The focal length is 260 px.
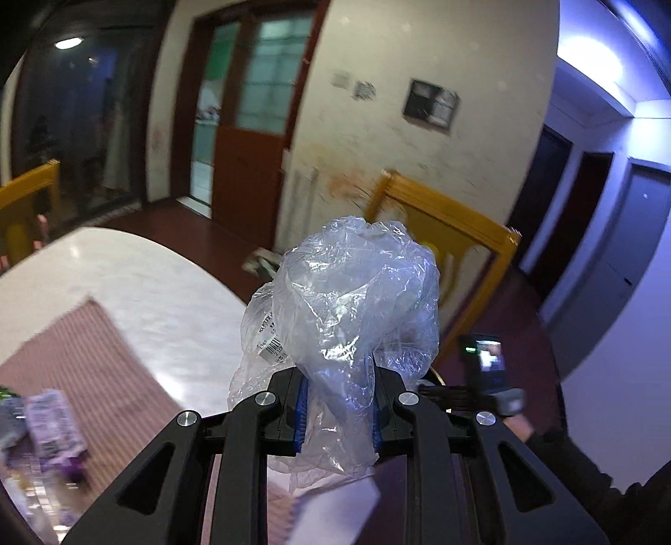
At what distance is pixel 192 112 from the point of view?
1965 mm

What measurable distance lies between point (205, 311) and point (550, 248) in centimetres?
362.1

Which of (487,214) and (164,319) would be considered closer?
(164,319)

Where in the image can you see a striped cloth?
[84,369]

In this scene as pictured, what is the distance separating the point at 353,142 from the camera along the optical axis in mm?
1306

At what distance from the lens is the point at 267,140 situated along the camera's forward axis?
1542 millimetres

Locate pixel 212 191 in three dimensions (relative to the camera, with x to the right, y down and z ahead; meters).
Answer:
(-1.068, -0.805, 1.993)

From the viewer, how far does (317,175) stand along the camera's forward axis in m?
1.504

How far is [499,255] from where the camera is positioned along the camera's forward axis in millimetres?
530

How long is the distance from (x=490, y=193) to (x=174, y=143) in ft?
9.240

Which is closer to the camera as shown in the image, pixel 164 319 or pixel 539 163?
pixel 164 319

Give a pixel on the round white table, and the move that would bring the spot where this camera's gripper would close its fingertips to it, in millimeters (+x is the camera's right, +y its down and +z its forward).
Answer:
(139, 289), offset (-324, -25, 209)

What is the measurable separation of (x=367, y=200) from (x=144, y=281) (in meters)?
1.287

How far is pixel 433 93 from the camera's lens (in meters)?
0.971

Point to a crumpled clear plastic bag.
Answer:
[350, 306]

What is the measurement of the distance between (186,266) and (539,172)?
373.9 centimetres

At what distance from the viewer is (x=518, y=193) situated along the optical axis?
101.1cm

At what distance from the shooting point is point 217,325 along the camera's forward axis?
33.7cm

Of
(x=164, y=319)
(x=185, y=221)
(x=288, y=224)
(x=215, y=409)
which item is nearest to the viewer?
(x=215, y=409)

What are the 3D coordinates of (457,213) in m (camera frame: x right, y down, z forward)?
(0.306, -0.173, 0.573)
